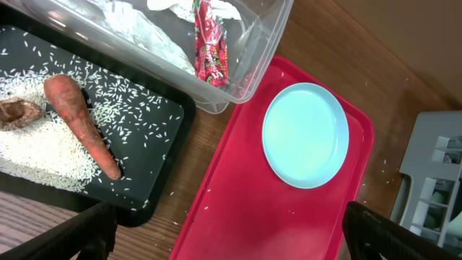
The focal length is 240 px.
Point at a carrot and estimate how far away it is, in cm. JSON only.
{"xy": [82, 123], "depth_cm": 28.5}
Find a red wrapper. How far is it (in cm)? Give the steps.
Pixel: (208, 50)
Opposite edges: (195, 44), (224, 42)
Size in pixels = √((224 − 195)² + (44 − 42)²) = 29 px
Actual size ≈ 4.4 cm
Depth = focal length × actual size / size in pixels = 240 × 4.4 / 29 = 36.4 cm
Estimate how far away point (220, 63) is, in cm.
36.2
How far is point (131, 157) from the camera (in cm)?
32.7
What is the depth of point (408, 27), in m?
0.456
